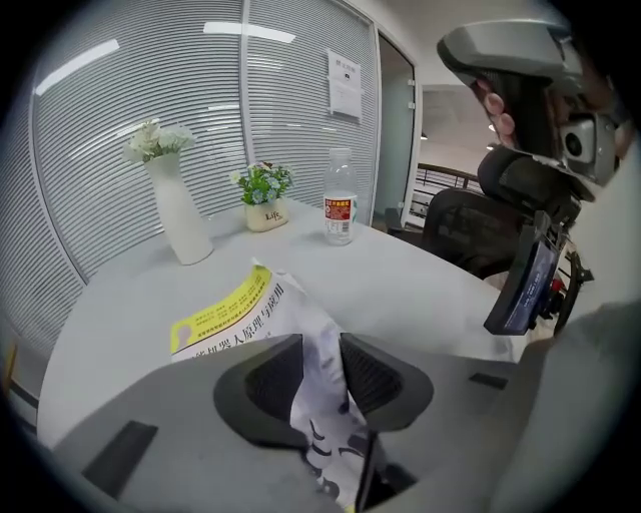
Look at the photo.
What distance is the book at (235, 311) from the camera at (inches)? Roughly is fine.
7 inches.
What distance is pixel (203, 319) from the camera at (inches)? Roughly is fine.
6 inches.
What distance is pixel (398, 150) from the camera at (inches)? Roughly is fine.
64 inches.
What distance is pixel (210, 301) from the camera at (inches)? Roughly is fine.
8 inches.
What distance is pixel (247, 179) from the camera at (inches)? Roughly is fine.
13 inches.
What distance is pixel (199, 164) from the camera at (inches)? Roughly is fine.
21 inches.
